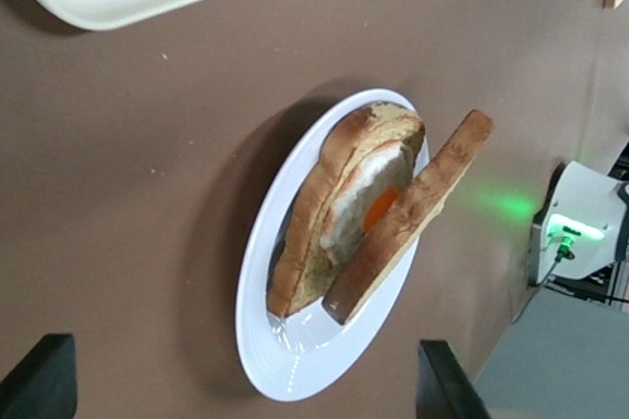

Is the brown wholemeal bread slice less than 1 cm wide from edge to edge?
No.
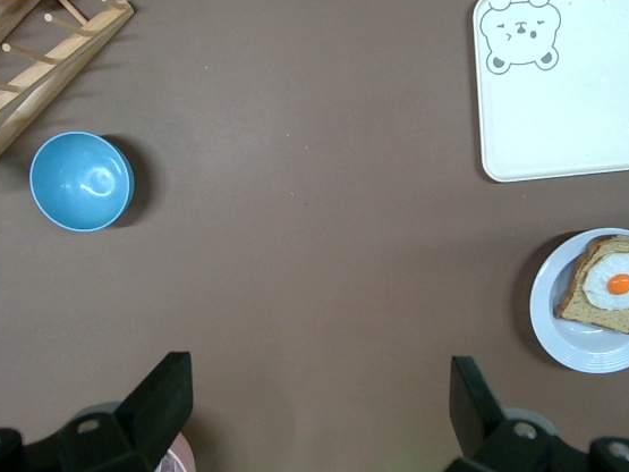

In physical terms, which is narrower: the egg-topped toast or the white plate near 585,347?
egg-topped toast
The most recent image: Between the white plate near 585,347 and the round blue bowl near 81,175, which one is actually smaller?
round blue bowl
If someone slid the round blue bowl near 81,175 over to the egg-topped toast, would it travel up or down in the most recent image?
down
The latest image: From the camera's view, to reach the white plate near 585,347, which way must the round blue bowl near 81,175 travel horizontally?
right
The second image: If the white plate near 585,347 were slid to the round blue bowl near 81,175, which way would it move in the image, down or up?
up
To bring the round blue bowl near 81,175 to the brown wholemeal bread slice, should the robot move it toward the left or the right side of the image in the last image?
right
